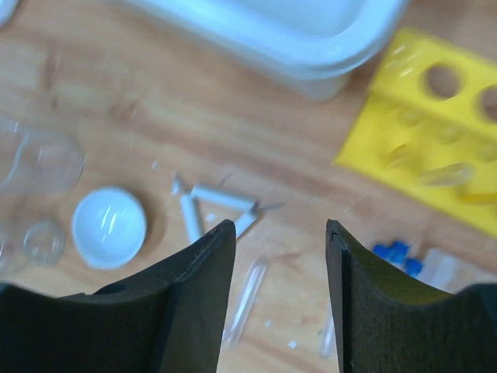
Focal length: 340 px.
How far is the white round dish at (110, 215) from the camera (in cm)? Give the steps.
Real span ≈ 6.7 cm
Opposite edges: (96, 189), (122, 265)
Span in pixels = sqrt((122 - 96)^2 + (265 - 189)^2) = 80 px
Distance = focal length * real span / span in pixels = 340 * 6.7 / 80 = 28.5 cm
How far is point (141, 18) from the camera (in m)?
0.30
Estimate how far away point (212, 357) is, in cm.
10.6
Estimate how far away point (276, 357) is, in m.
0.28
